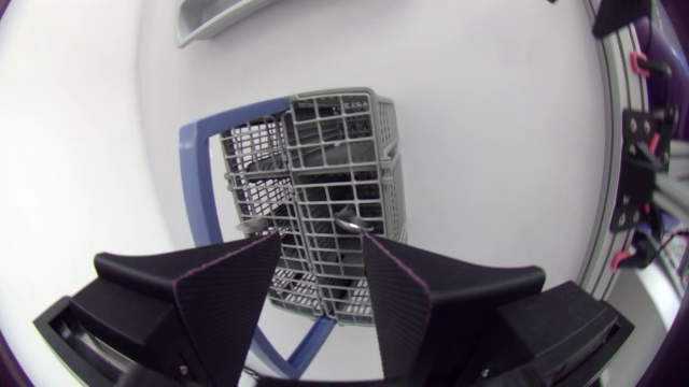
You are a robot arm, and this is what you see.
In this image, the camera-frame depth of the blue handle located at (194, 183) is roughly 10 centimeters.
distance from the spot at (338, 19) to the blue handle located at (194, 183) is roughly 26 centimeters
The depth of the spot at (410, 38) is 23 centimeters.
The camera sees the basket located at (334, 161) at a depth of 18 centimeters.
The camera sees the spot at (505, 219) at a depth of 24 centimeters.
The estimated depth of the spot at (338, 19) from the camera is 25 centimeters.
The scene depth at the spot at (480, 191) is 25 centimeters.
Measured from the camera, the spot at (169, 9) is 35 centimeters away.
